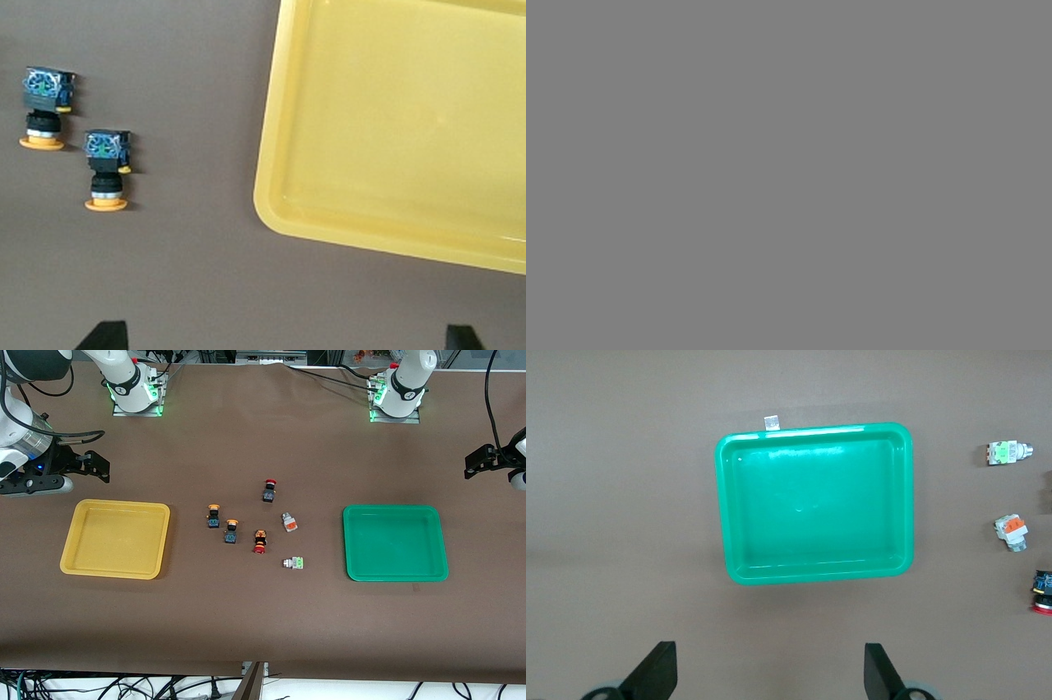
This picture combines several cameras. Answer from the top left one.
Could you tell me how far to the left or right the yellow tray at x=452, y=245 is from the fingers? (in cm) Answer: Just about 13.4cm right.
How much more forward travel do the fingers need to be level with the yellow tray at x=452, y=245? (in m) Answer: 0.354m.
